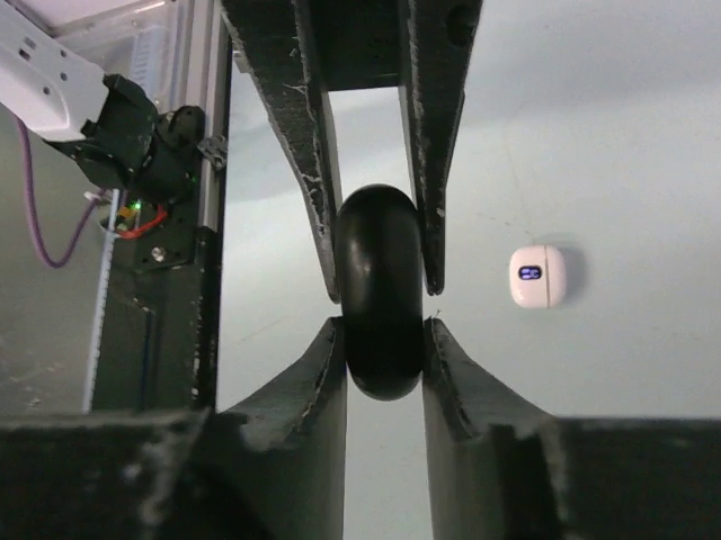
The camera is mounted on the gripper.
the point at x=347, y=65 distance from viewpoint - 7 in.
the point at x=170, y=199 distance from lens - 21 in.
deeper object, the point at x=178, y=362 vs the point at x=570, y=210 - The point at x=178, y=362.
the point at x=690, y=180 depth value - 16 in.
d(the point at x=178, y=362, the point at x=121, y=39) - 19 in.
